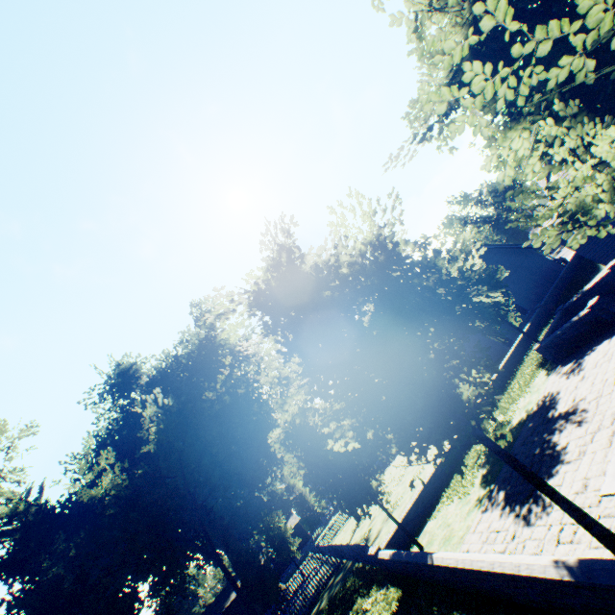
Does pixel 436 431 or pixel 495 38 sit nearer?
pixel 495 38

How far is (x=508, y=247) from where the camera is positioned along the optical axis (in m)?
29.4

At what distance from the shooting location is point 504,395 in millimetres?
17375

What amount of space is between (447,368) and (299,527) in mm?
62260

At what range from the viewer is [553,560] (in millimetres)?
4742

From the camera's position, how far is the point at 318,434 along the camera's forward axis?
539 inches

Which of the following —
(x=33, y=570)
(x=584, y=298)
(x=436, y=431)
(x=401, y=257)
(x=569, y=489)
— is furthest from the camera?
(x=33, y=570)

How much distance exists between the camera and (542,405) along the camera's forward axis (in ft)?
38.9

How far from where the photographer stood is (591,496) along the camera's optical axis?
6.37 metres

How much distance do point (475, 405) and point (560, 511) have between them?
2.99m

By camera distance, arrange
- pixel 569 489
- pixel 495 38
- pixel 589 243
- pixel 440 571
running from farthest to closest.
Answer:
pixel 589 243 > pixel 440 571 > pixel 569 489 > pixel 495 38

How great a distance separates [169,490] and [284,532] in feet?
61.1

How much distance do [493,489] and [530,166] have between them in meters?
11.5

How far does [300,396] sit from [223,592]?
6662cm

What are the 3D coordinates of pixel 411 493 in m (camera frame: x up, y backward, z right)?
(-11.94, -19.75, 6.70)

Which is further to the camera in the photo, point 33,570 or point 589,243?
point 33,570

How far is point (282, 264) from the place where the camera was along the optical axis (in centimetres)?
742

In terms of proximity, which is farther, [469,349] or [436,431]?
[469,349]

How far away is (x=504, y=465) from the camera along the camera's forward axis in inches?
429

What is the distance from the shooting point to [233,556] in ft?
120

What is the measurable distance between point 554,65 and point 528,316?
27.5m

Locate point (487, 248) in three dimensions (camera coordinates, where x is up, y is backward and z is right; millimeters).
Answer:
(5664, -29469, 17267)

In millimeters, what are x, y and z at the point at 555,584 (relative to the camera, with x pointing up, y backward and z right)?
(-4254, -4719, 3812)
